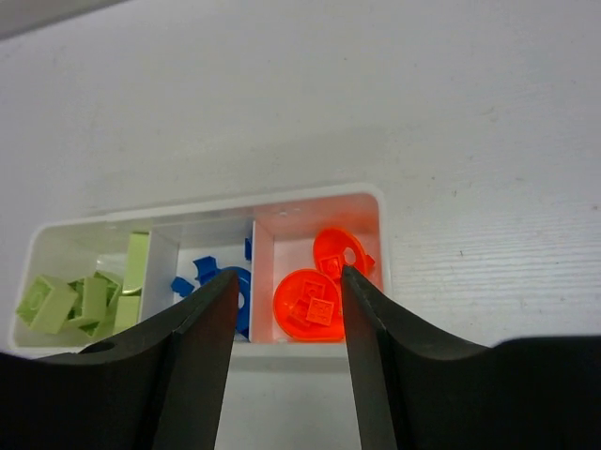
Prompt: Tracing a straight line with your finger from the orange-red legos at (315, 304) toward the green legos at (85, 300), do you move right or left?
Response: left

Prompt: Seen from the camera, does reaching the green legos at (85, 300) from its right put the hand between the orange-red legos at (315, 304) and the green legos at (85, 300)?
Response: yes

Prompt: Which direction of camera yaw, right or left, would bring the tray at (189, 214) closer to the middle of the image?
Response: left

